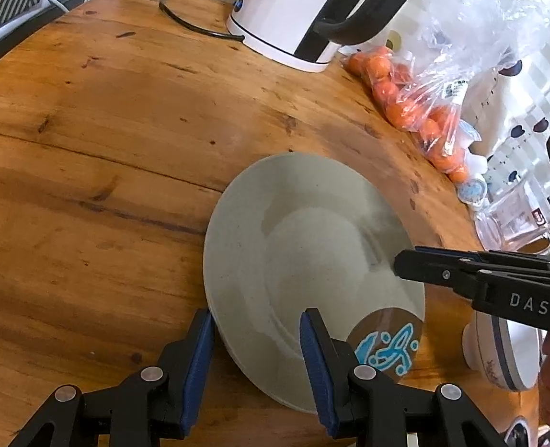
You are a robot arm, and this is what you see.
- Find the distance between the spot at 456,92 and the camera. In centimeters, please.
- 31 cm.
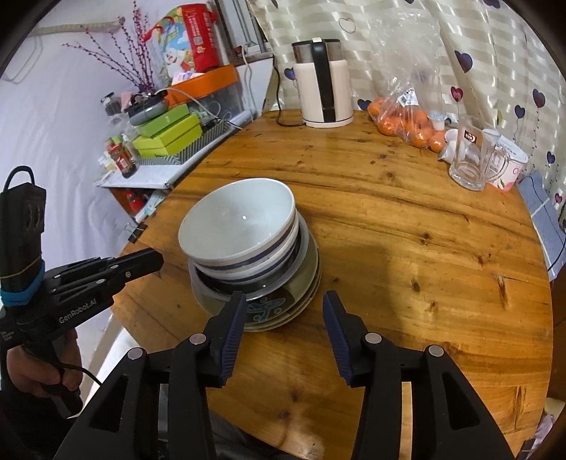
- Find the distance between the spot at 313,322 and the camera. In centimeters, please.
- 21 cm.
